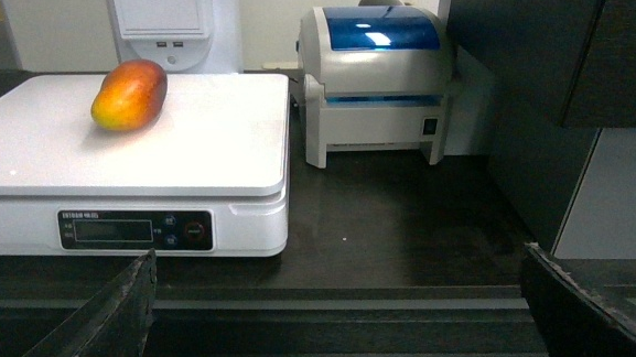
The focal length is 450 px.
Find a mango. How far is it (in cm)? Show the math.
Pixel: (130, 95)
Edges: (102, 82), (160, 110)
Size in pixels = sqrt((160 - 102)^2 + (110 - 82)^2) = 64 px
Actual size: about 6.2 cm
Distance from the camera = focal length * actual size / size in pixels = 450 * 6.2 / 64 = 43.6 cm
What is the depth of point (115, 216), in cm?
36.9
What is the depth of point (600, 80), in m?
0.27
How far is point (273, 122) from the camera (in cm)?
47.6
